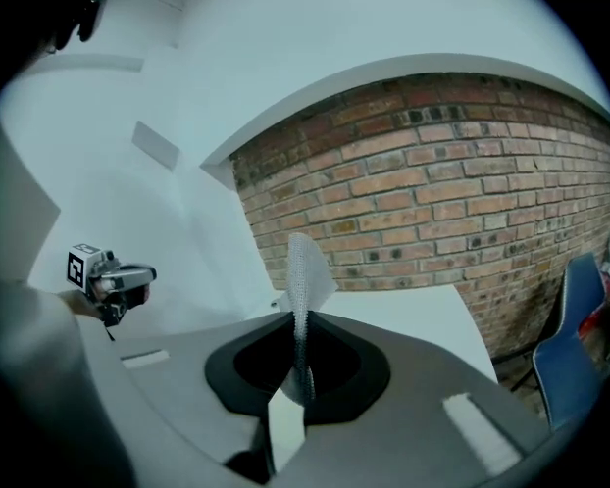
- What distance separates the cloth located at (301,284) from the camera?
- 0.101 m.
- Camera-to-surface at (388,270) range?
- 0.487 m.
- Work out how far the surface at (347,162) is from the camera's viewpoint.
- 0.419 m.
- The surface at (170,280) is how far from the camera?
- 0.467 m.
- Can you tell how far the surface at (167,261) is from the camera?
- 0.469 m.
- Depth-wise, the surface at (266,232) or the surface at (387,176): which comes first?
- The surface at (387,176).
- depth of the surface at (307,233)
- 0.567 m.
- how far is the surface at (388,270) from the cloth located at (301,284) in real life
- 0.497 m.
